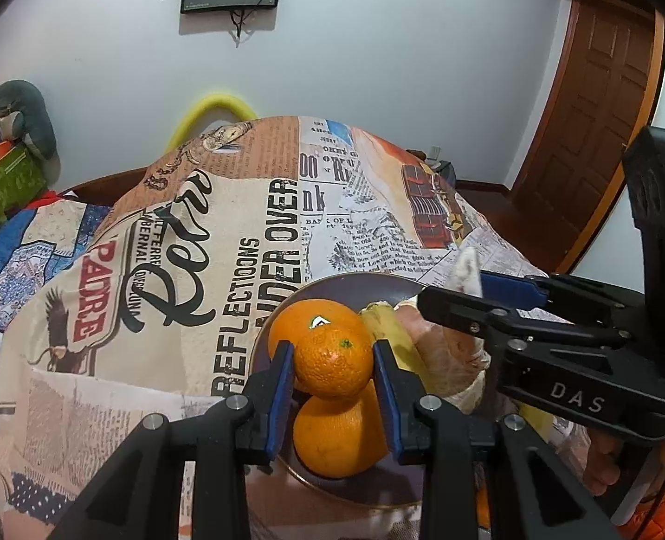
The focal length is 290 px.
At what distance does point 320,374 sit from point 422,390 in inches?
1.48

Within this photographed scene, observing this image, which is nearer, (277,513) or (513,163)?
(277,513)

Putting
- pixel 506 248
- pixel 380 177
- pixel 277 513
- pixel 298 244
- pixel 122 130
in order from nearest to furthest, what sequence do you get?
pixel 277 513
pixel 298 244
pixel 506 248
pixel 380 177
pixel 122 130

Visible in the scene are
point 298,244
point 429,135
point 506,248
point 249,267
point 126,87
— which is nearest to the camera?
point 249,267

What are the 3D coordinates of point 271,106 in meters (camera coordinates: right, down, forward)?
(-0.283, -0.762, 1.153)

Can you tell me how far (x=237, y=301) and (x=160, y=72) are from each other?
1.248 metres

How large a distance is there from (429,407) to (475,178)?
2236 mm

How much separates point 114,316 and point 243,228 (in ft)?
0.632

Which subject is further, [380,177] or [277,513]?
[380,177]

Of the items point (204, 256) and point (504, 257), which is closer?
point (204, 256)

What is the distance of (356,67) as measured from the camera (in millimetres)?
1116

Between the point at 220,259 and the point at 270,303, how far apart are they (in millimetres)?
97

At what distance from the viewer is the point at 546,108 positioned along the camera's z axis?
1.379 m

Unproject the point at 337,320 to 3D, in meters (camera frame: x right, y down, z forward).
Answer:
(0.003, 0.030, 0.165)

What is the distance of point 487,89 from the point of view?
133.9cm

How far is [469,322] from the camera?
0.370ft

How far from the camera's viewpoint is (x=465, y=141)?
161.5 cm

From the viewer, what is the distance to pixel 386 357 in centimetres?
10.3

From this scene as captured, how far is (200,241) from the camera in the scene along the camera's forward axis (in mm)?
315

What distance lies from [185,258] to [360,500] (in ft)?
0.930

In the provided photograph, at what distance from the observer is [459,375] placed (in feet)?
0.596

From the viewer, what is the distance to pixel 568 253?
997mm

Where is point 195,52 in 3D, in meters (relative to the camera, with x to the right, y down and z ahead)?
(-0.581, -0.923, 0.836)
